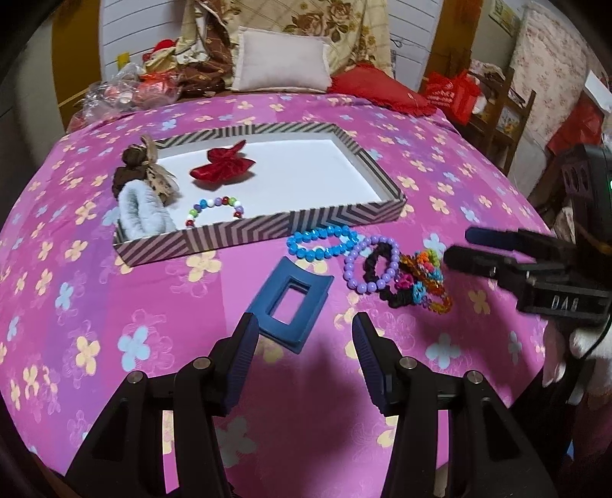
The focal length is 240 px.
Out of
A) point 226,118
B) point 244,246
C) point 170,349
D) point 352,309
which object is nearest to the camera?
point 170,349

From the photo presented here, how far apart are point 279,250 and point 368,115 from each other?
0.559 meters

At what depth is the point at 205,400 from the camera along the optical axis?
0.060 meters

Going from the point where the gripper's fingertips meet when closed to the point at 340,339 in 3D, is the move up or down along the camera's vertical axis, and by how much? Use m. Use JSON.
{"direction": "down", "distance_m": 0.035}

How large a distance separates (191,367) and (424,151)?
22.94 inches

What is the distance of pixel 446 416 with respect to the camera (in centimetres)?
14.9

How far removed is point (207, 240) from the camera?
0.690ft

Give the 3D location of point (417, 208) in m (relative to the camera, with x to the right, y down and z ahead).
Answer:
(0.165, -0.073, 0.318)

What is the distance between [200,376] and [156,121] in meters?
0.646

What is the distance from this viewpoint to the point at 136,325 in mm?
167

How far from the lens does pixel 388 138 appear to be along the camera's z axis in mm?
474

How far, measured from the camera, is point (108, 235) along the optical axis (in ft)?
0.717

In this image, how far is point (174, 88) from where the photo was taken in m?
0.606

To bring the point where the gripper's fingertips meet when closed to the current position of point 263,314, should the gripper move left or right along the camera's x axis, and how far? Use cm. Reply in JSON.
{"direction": "left", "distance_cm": 3.2}

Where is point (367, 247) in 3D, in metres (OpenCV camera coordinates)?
(0.067, -0.011, 0.255)

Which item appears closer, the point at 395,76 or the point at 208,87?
the point at 208,87

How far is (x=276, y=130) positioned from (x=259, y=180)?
129mm

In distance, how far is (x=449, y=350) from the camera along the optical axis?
0.623 feet

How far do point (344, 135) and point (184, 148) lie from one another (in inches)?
10.75

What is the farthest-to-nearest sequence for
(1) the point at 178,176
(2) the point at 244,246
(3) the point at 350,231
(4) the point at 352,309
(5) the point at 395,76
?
(5) the point at 395,76 > (1) the point at 178,176 > (3) the point at 350,231 > (2) the point at 244,246 > (4) the point at 352,309

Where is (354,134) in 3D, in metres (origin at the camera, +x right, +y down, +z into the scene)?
(0.104, -0.265, 0.451)

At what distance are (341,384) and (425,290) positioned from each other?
0.127 m

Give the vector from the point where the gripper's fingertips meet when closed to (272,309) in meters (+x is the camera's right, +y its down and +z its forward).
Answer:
(-0.028, 0.008, 0.057)

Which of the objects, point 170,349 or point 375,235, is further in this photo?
point 375,235

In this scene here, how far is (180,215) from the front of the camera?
0.817ft

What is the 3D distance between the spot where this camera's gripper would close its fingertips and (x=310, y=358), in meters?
0.066

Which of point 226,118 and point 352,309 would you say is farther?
point 226,118
